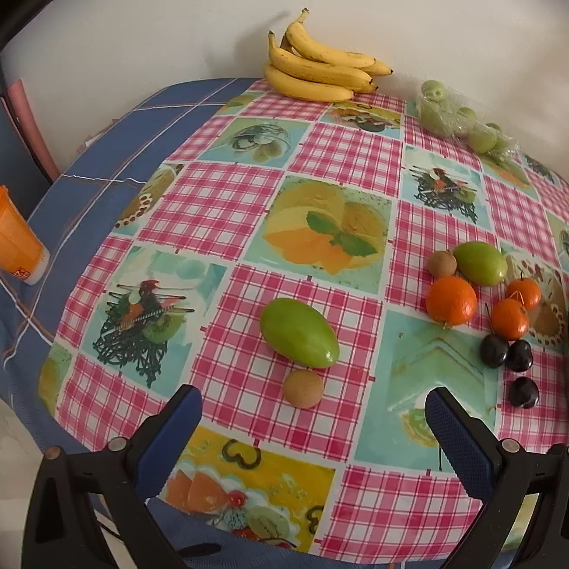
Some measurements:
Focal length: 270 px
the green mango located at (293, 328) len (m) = 0.056
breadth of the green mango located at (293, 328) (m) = 0.035
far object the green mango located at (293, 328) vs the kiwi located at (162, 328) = kiwi
